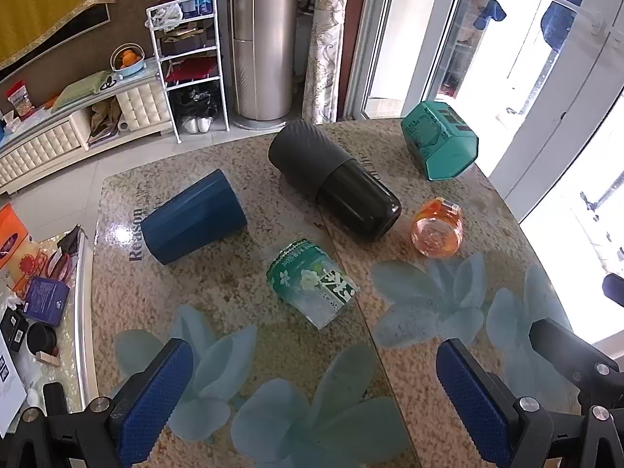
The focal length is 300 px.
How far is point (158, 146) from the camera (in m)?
1.467
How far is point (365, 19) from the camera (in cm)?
113.1
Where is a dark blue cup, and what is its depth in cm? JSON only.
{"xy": [201, 214], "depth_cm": 30.0}
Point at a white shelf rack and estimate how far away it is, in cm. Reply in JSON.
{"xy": [156, 46], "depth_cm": 96.5}
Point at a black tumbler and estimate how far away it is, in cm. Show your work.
Pixel: (316, 166)
Edge pixels: (316, 201), (353, 157)
Apparent size = √((353 − 316)² + (201 − 157)²) = 57 px
Real size ≈ 6.9 cm
Distance = focal length × real size ÷ apparent size = 300 × 6.9 ÷ 57 = 36.3 cm
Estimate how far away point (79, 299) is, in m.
0.592
